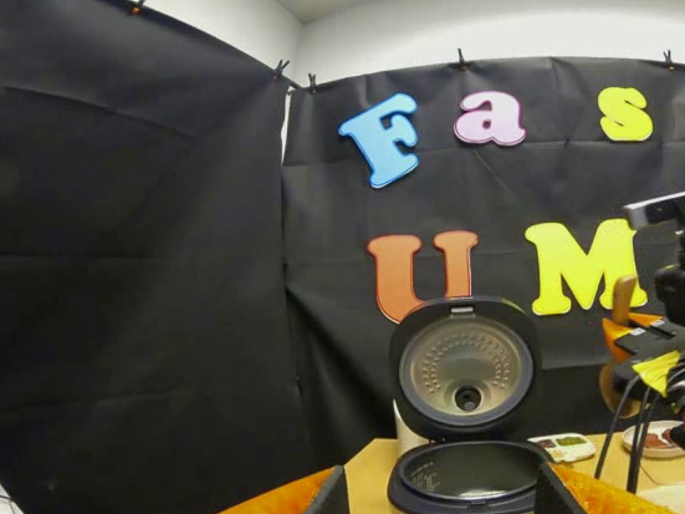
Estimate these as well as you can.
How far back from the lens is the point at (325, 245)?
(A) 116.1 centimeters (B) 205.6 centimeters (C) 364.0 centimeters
A

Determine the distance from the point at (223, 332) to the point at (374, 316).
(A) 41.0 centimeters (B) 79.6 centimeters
A

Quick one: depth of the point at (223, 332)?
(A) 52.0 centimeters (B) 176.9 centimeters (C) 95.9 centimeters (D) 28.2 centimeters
C

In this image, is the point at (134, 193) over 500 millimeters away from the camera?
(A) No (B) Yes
B

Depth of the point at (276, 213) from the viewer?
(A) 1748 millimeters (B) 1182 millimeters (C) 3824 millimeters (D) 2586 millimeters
B

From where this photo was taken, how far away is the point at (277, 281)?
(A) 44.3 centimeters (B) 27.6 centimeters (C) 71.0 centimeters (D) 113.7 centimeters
D

